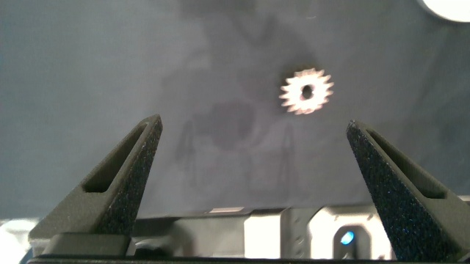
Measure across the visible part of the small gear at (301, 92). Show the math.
Actual span ≈ 4.5 cm
Opposite edges: (281, 98), (332, 85)
Span in pixels = √((332 − 281)² + (98 − 85)²) = 53 px
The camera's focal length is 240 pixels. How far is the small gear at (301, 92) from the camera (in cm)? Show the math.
Depth = focal length × actual span / span in pixels = 240 × 4.5 / 53 = 20.4 cm
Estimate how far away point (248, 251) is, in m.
0.387
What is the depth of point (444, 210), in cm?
7.3
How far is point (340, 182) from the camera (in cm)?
29.8
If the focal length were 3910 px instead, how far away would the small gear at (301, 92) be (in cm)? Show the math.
Depth = focal length × actual span / span in pixels = 3910 × 4.5 / 53 = 332.0 cm
